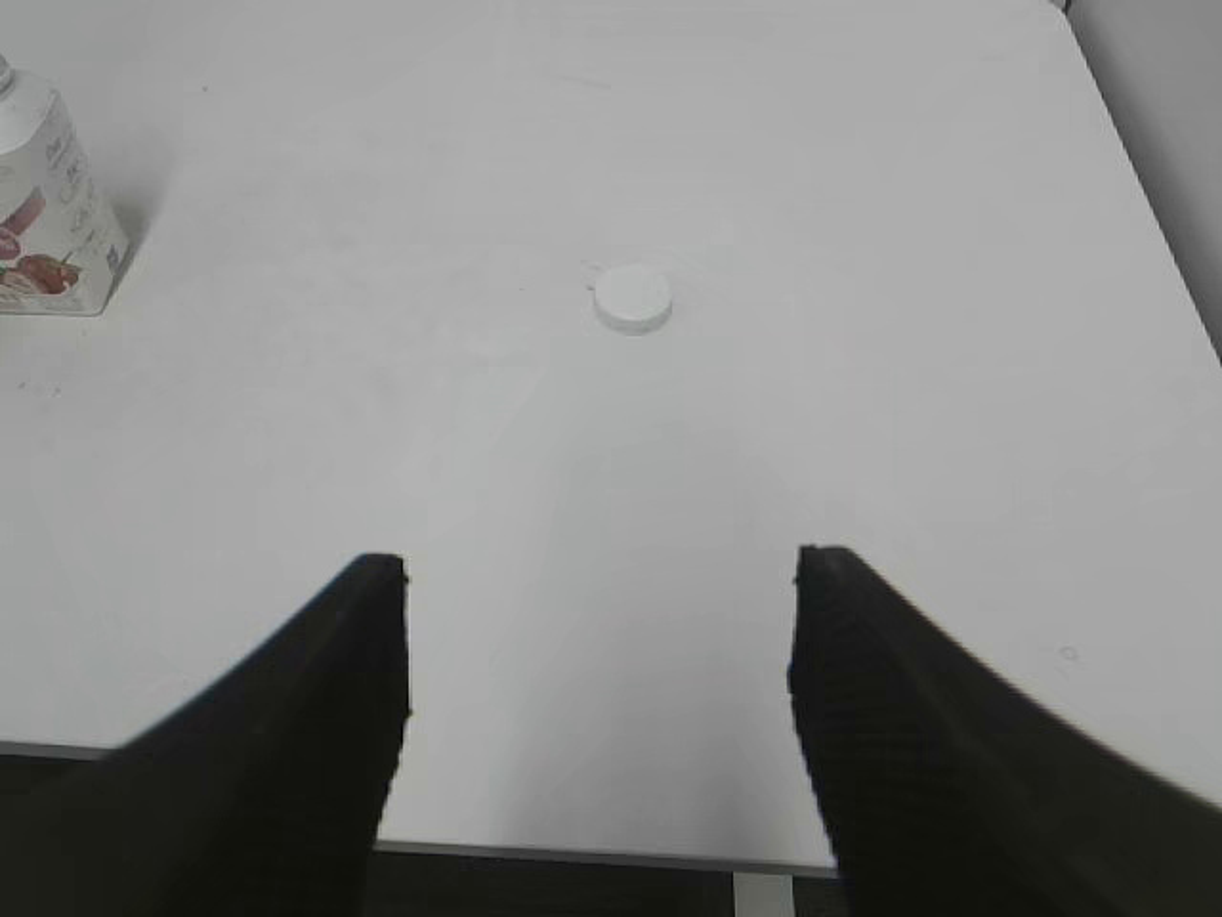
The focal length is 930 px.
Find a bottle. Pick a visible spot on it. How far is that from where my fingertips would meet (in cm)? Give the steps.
Where the fingertips would meet: at (606, 620), depth ~ 12.1 cm
Bottle: at (62, 237), depth ~ 41.2 cm
Forward = object depth - fingertip depth = 41.2 - 12.1 = 29.1 cm
Right of the fingertips ~ -24.0 cm
Down from the fingertips ~ -10.6 cm
Distance = sqrt(forward**2 + right**2 + down**2) = sqrt(29.1**2 + (-24.0)**2 + (-10.6)**2) = 39.2 cm
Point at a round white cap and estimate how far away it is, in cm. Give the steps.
Position in the image: (634, 291)
Opposite edges: (596, 298), (671, 298)
Span in the image = 671 - 596 = 75 px
Actual span ~ 3.7 cm
Distance = focal length * actual span / span in the image = 930 * 3.7 / 75 = 45.9 cm
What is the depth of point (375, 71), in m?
0.570
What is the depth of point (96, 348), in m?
0.432
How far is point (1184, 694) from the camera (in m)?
0.368
